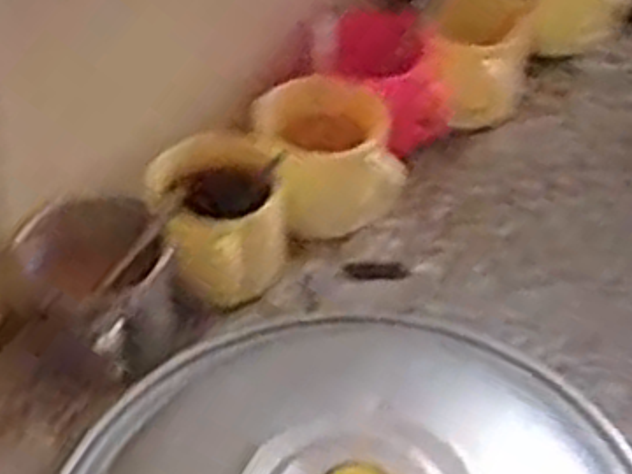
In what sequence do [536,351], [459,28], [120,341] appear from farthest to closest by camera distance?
1. [459,28]
2. [536,351]
3. [120,341]

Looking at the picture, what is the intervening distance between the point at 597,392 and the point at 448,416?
157 millimetres

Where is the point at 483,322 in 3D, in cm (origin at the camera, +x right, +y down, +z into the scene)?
(13.0, 6.6, 95.5)

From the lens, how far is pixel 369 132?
1028 millimetres

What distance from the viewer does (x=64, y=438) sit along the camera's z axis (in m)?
0.898

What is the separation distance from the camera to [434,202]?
3.424 ft

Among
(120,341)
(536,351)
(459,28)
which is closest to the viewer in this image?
(120,341)

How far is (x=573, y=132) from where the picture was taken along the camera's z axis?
3.671 feet

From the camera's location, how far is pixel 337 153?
988 millimetres

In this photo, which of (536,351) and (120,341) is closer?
(120,341)

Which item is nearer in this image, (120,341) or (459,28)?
(120,341)

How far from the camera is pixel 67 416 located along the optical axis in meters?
0.906

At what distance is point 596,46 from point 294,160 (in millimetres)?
377

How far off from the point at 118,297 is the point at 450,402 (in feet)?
0.774

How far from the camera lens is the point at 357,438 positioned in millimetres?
764

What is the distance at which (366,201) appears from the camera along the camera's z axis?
3.348 feet

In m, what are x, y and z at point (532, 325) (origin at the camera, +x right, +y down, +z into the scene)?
(0.170, 0.069, 0.963)

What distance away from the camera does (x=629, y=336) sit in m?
0.966

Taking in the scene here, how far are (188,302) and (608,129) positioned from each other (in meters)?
0.437

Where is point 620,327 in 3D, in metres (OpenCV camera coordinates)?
(0.241, 0.072, 0.971)

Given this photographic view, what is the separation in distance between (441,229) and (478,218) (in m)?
0.034

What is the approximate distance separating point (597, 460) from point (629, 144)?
1.218 feet
